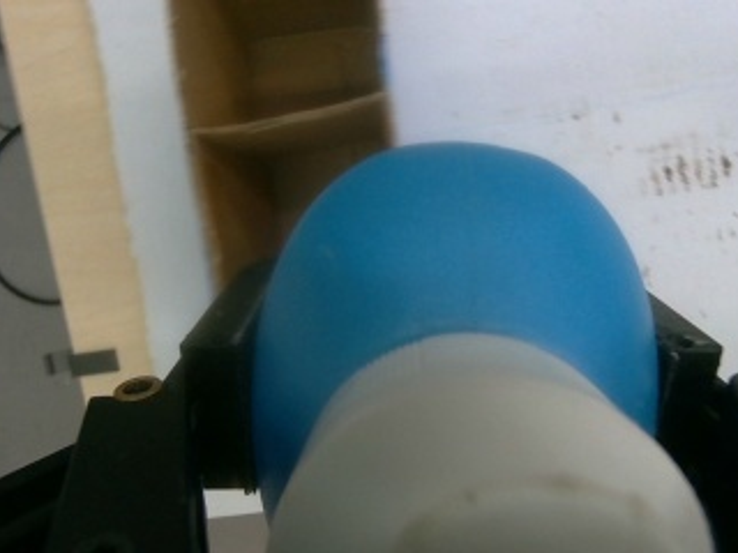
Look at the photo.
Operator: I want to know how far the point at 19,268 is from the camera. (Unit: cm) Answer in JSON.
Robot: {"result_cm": 112.0}
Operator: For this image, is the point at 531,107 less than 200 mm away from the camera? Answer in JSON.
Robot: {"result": false}
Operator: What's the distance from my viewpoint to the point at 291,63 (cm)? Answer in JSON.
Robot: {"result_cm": 39.0}
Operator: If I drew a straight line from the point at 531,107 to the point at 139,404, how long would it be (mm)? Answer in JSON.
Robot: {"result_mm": 387}
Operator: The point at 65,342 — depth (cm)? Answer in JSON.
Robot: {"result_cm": 113.6}
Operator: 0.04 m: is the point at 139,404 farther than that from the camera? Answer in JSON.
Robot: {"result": true}
